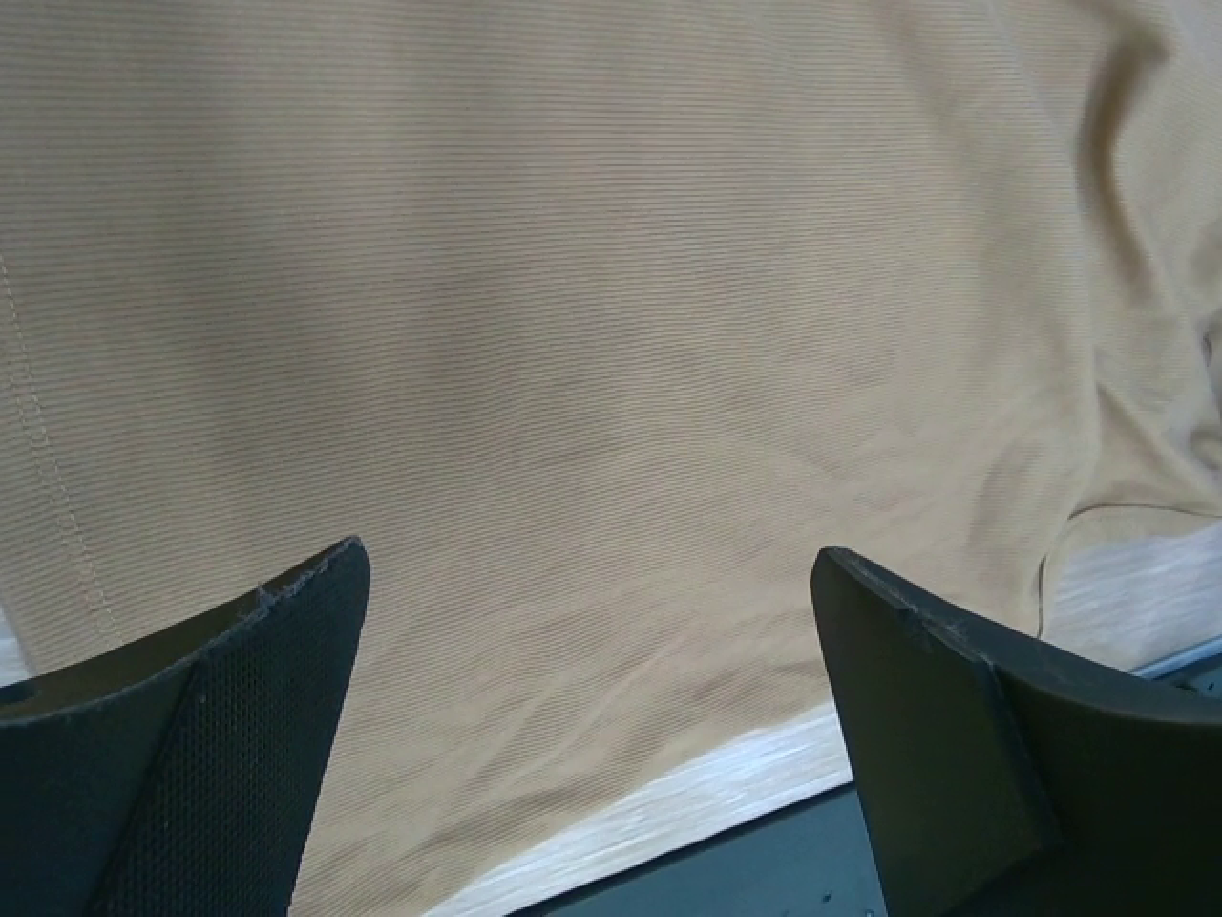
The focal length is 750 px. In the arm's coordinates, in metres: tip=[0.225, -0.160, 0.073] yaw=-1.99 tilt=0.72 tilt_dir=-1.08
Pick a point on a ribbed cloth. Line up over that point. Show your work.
Ribbed cloth: pixel (571, 344)
Spot straight below the gripper: (487, 465)
Gap right in the image ≈ 0.025 m
Gap up in the image ≈ 0.030 m
Image right, in the arm's axes = (cos(yaw), sin(yaw)) = (cos(-1.99), sin(-1.99)) = (-0.407, -0.913)
Image up, in the arm's axes = (-sin(yaw), cos(yaw)) = (0.913, -0.407)
Move = gap right × image right + gap up × image up = 0.025 × (-0.407, -0.913) + 0.030 × (0.913, -0.407) = (0.017, -0.035) m
New position = tip + move = (0.225, -0.160) + (0.017, -0.035) = (0.242, -0.195) m
Distance to move = √(0.017² + (-0.035)²) = 0.039 m
Lined up to begin with (within 0.02 m)? 0.039 ≥ 0.02, so no
